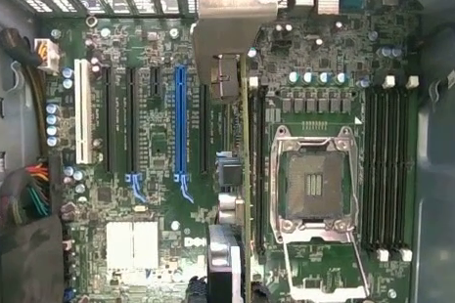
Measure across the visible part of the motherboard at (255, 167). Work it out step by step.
Real size ≈ 30.2 cm
Endpoints: (65, 166), (412, 168)
Size in pixels = sqrt((412 - 65)^2 + (168 - 166)^2) = 347 px
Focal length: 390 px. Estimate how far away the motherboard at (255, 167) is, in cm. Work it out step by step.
Depth = focal length * real size / size in pixels = 390 * 30.2 / 347 = 33.9 cm
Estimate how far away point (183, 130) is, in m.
0.325
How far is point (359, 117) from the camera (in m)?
0.334
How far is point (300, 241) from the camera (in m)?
0.332
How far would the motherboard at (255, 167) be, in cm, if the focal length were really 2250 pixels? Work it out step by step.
Depth = focal length * real size / size in pixels = 2250 * 30.2 / 347 = 195.8 cm
